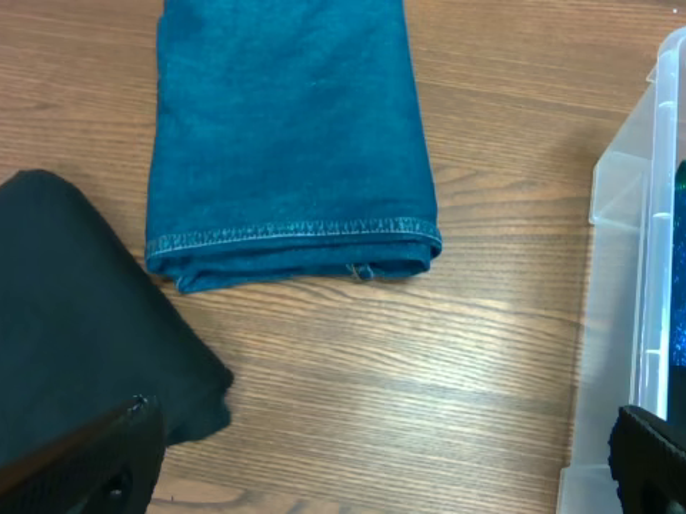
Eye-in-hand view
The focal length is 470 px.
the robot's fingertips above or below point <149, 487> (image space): Above.
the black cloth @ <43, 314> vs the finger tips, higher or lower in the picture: Higher.
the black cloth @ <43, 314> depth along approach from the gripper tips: 19 centimetres.
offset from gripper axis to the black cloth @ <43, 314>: 23 centimetres to the left, 10 centimetres down.
